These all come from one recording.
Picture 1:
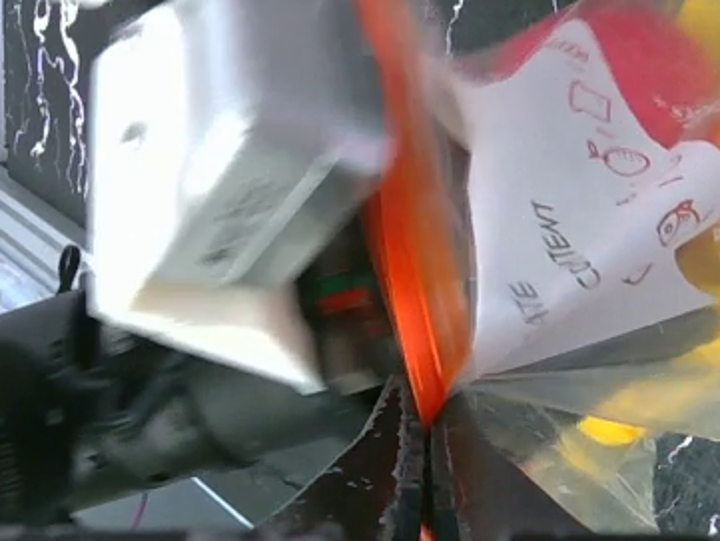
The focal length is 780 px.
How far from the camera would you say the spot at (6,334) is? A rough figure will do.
The distance from the camera to the spot at (6,334) is 20 centimeters.
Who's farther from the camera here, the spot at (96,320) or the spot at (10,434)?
In terms of distance to the camera, between the spot at (96,320) and the spot at (10,434) the larger belongs to the spot at (96,320).
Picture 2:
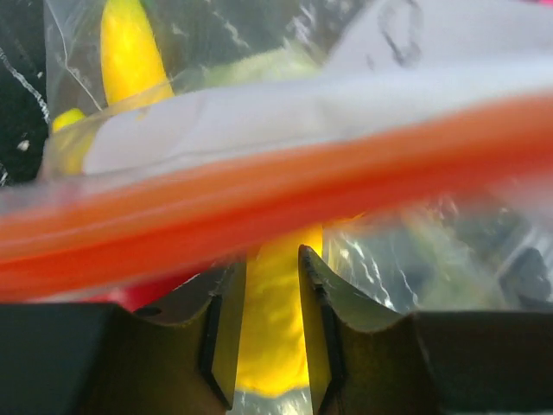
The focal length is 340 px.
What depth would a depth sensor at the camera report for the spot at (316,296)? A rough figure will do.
Looking through the camera, the spot at (316,296) is about 10 centimeters away.
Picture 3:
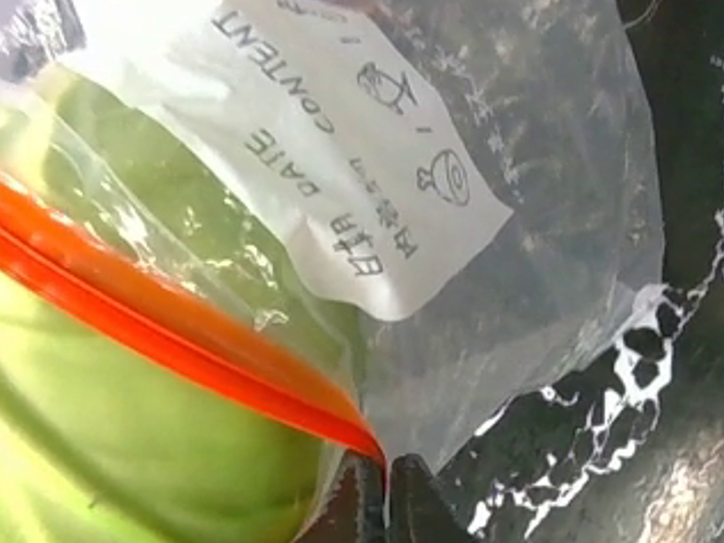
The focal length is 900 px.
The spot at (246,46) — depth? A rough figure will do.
Relative to the camera, the spot at (246,46) sits at a depth of 15 centimeters.
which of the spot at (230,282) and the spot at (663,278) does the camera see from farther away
Between the spot at (230,282) and the spot at (663,278), the object deeper in the scene is the spot at (663,278).
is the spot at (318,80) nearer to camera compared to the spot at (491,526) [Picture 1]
No.
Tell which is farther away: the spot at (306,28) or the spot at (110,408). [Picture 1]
Seen from the camera, of the spot at (306,28) and the spot at (110,408) the further one is the spot at (110,408).
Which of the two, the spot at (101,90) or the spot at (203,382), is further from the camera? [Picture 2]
Between the spot at (101,90) and the spot at (203,382), the greater distance from the camera belongs to the spot at (101,90).
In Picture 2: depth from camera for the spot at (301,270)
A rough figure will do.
The depth of the spot at (301,270) is 15 centimeters.
